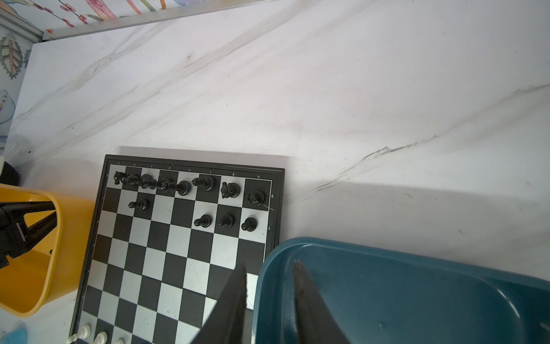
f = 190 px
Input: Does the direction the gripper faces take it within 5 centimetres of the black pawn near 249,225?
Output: Nope.
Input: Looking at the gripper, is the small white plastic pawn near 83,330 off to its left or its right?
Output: Left.
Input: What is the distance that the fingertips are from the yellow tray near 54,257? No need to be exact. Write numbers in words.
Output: Thirty-five centimetres.
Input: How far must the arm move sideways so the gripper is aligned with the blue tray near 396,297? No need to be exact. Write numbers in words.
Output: Right: fourteen centimetres.
